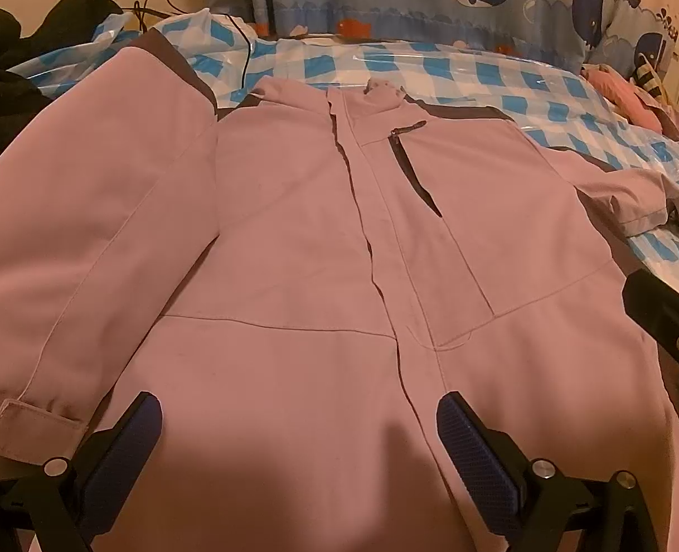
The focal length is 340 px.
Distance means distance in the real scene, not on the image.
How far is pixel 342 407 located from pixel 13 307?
155mm

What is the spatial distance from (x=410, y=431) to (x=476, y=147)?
1.010ft

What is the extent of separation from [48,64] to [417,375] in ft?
1.845

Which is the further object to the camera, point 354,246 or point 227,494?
point 354,246

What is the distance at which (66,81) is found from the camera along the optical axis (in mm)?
314

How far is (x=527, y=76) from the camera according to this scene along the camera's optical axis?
56.3 cm

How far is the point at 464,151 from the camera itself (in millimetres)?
334

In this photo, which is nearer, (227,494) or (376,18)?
(227,494)

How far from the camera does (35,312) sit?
98mm

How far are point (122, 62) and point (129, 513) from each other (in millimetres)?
238

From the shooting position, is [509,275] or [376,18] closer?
[509,275]

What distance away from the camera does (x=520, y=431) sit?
154 mm

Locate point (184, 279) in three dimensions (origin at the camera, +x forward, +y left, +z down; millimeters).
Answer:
(211, 101, 1)

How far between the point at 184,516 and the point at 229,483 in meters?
0.028

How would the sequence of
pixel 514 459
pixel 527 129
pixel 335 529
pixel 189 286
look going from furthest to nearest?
pixel 527 129
pixel 189 286
pixel 335 529
pixel 514 459

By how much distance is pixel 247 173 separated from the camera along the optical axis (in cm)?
29.4

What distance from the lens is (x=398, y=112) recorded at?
0.376 metres

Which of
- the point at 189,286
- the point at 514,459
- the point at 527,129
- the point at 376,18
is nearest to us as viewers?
the point at 514,459

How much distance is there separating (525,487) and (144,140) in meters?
0.219

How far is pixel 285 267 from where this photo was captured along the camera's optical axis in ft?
0.732

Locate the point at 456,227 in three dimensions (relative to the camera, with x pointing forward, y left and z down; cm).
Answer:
(25.9, -9.3, -3.9)

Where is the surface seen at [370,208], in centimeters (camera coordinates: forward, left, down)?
(26.8, -2.5, -5.3)

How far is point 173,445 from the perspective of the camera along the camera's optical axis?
13.7 centimetres
